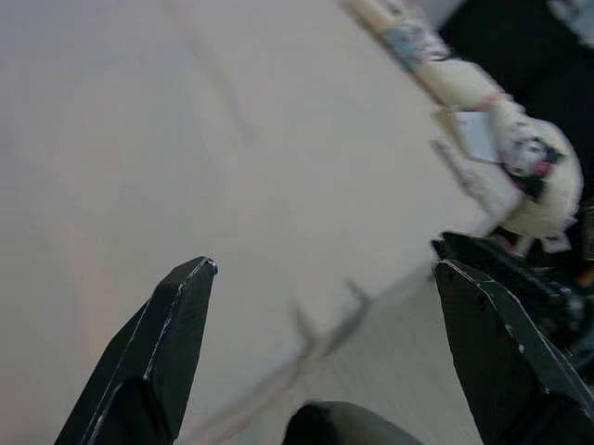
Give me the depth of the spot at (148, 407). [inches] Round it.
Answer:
The camera is 3 in from the spot at (148, 407).
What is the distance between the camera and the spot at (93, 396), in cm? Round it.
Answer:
About 6 cm from the camera.
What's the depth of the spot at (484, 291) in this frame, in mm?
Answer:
It's 85 mm away.
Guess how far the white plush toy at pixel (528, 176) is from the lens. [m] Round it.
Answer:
Looks like 1.03 m.
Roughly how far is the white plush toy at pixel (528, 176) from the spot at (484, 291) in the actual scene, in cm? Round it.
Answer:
111 cm
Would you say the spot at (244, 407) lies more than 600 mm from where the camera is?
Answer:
no
